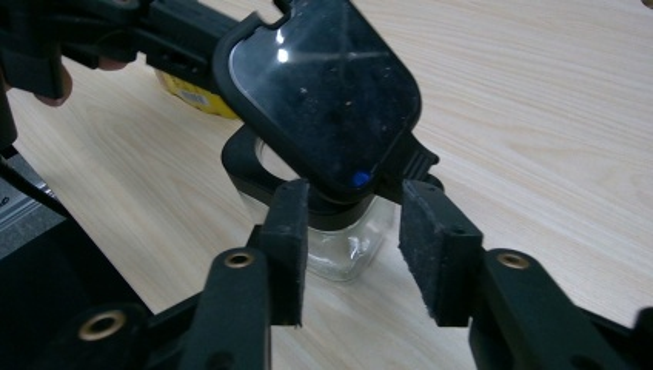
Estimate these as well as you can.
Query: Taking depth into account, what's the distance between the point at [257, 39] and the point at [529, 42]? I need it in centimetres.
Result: 31.8 centimetres.
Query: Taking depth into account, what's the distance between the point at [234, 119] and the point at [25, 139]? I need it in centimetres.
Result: 20.1 centimetres.
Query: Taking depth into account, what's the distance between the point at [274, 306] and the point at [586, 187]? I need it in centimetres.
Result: 23.9 centimetres.
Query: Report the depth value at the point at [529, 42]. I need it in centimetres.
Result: 32.3 centimetres.
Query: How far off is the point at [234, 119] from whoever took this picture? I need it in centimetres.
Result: 29.8 centimetres.
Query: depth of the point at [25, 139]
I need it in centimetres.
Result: 31.1 centimetres.
